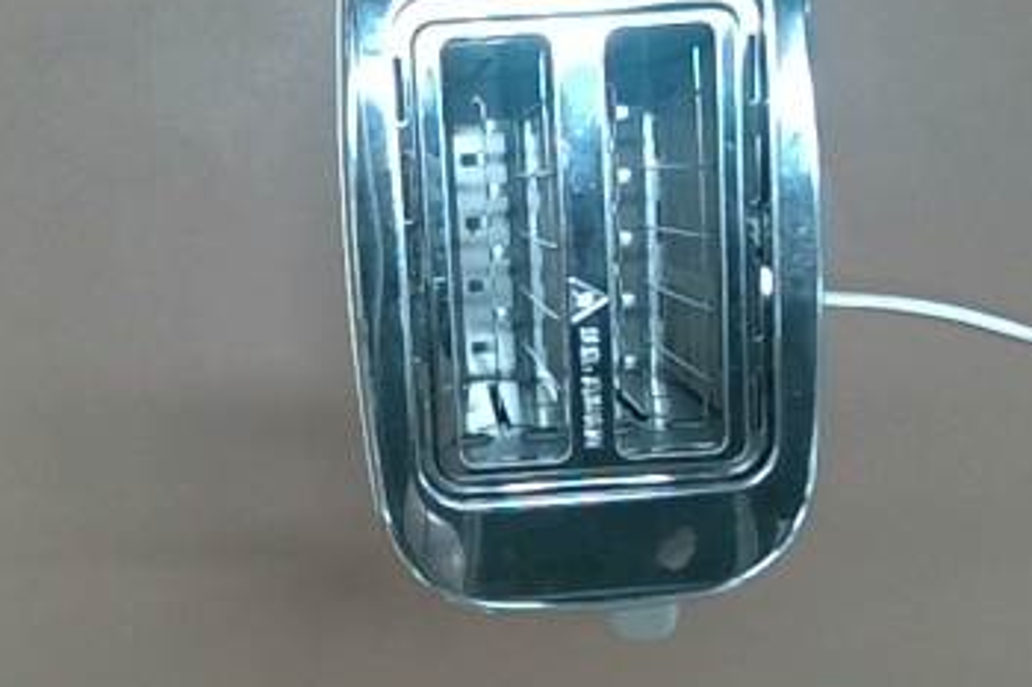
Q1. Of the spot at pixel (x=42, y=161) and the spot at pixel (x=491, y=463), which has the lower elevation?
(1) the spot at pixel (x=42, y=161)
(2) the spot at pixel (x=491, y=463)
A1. (1)

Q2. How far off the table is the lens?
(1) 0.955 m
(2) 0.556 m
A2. (2)

